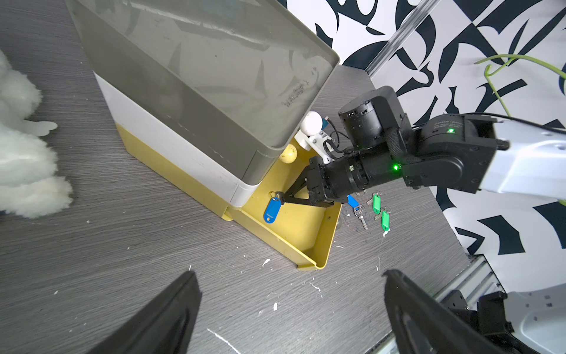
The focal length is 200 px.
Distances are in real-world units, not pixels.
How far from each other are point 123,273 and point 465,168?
41.1 cm

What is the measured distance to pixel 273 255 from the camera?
337mm

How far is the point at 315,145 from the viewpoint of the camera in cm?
30.1

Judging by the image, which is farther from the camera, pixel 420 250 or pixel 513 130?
pixel 420 250

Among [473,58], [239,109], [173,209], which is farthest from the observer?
[473,58]

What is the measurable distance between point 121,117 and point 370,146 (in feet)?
0.997

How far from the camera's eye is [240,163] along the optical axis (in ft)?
0.611

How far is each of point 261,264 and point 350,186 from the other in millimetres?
185

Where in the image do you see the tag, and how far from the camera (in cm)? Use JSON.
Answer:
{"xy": [272, 209], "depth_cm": 36.4}

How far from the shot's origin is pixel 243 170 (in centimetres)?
19.1

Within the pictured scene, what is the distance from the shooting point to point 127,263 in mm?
251

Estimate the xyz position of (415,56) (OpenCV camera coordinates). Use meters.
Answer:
(0.463, -0.388, 0.720)

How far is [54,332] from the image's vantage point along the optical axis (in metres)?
0.205

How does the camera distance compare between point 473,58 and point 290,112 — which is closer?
point 290,112

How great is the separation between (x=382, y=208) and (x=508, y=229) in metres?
0.394

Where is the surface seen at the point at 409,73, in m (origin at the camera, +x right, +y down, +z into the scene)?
(0.456, -0.342, 0.744)

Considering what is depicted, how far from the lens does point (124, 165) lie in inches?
11.64

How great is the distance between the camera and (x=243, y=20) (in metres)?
0.224
